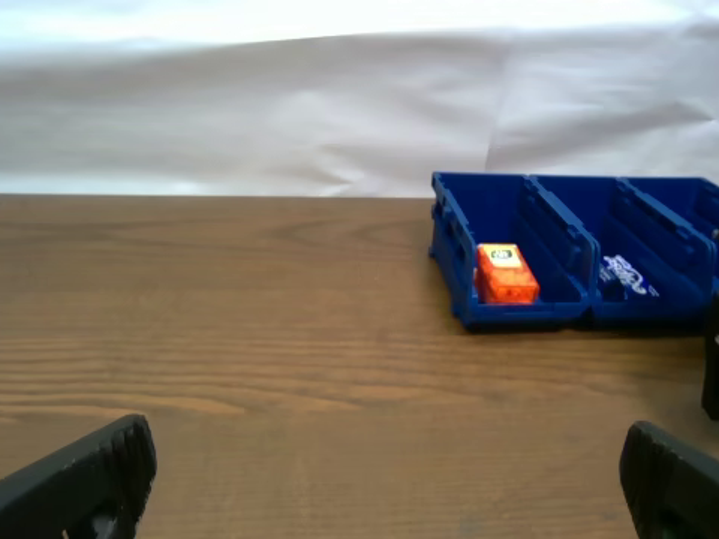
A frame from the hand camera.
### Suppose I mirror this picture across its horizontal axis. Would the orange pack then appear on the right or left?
right

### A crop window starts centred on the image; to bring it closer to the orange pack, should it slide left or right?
right

